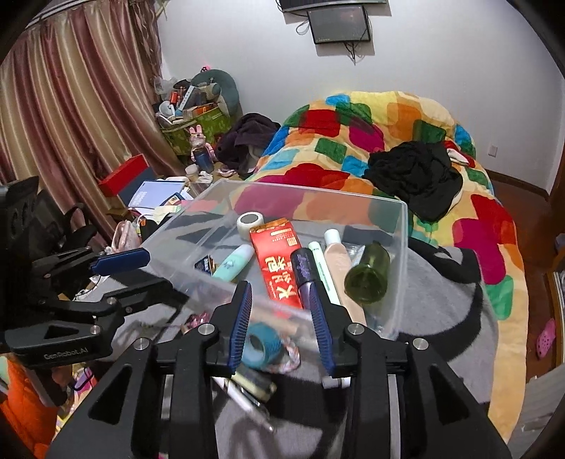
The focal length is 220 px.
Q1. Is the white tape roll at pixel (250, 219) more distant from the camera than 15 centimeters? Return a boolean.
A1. true

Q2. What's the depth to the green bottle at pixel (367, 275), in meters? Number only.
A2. 0.174

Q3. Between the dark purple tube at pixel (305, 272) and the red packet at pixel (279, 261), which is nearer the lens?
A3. dark purple tube

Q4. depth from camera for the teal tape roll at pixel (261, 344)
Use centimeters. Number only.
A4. 16.8

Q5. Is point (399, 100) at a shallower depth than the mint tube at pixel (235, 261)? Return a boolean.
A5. false

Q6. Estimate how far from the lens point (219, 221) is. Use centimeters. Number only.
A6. 32.1

